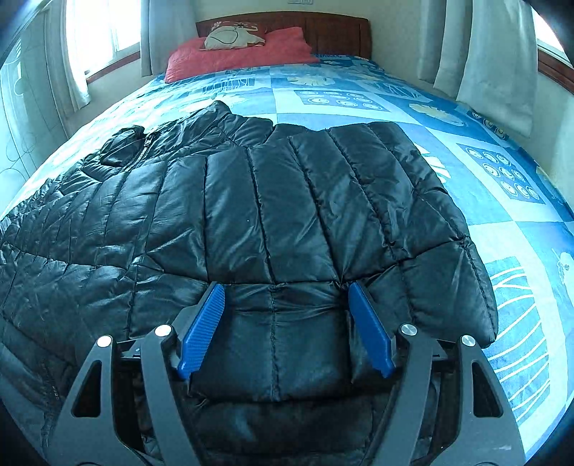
1. Which one is closer to the lens, pixel (389, 80) or pixel (379, 124), in this image?
Pixel (379, 124)
2. Depth order question: does pixel (212, 289) come after the large black quilted puffer jacket located at (250, 200) going away from the camera? True or false? Write n/a for anything that's not in the picture.
False
3. Check: pixel (339, 196) nearer than 0.3 m to camera? True or false?
True
